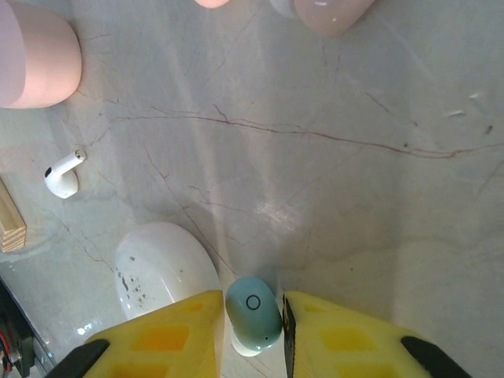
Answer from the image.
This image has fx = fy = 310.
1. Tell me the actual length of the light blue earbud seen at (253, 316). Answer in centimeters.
2 cm
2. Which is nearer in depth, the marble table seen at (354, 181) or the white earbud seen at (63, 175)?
the marble table
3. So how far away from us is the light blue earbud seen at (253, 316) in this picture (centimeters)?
9 cm
